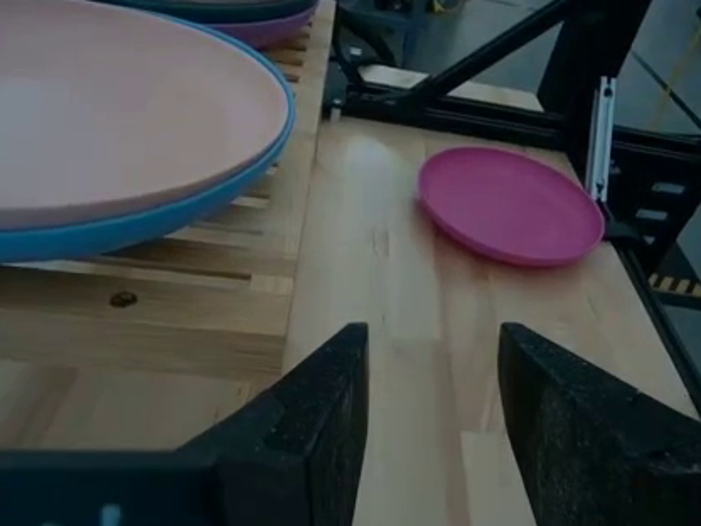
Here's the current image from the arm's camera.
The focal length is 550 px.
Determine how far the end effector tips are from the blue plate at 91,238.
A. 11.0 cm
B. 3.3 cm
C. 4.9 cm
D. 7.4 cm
A.
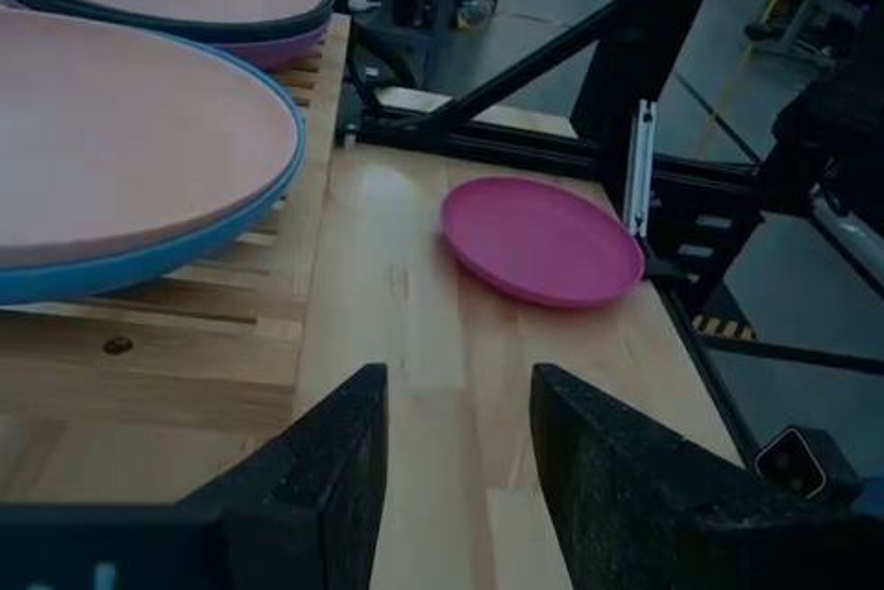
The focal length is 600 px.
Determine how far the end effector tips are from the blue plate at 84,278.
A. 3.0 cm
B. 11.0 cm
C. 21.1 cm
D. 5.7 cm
B.
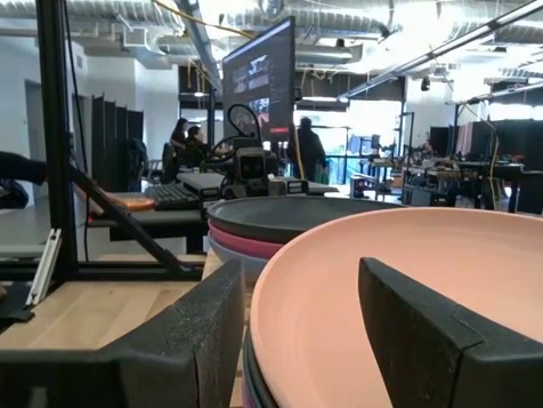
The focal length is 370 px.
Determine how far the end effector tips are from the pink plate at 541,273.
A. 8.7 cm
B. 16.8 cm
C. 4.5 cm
B.
